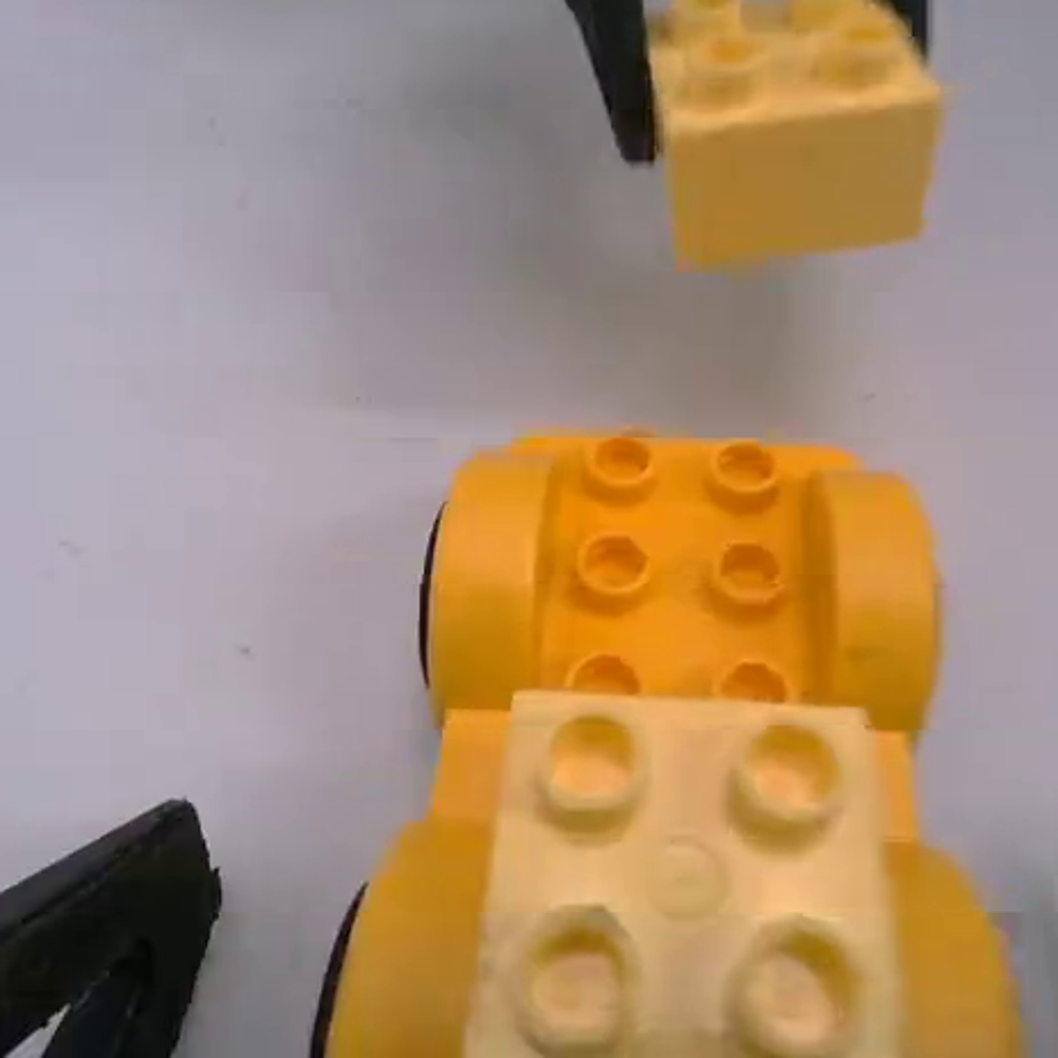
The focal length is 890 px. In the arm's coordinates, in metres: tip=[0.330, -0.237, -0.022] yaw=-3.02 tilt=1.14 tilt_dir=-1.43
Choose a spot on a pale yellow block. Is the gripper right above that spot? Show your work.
Pale yellow block: pixel (687, 876)
Where the gripper would land: (644, 842)
Offset right in the image ~ 0.004 m
Offset up in the image ~ -0.011 m
Image right, in the arm's axes = (cos(yaw), sin(yaw)) = (cos(-3.02), sin(-3.02)) = (-0.993, -0.121)
Image up, in the arm's axes = (-sin(yaw), cos(yaw)) = (0.121, -0.993)
Move = offset right * image right + offset up * image up = 0.004 * (-0.993, -0.121) + (-0.011) * (0.121, -0.993) = (-0.005, 0.010) m
Goal = tip + move = (0.330, -0.237) + (-0.005, 0.010) = (0.325, -0.227) m
Distance to move = sqrt((-0.005)**2 + 0.010**2) = 0.011 m
Lined up (within 0.02 m)? 0.011 < 0.02, so yes
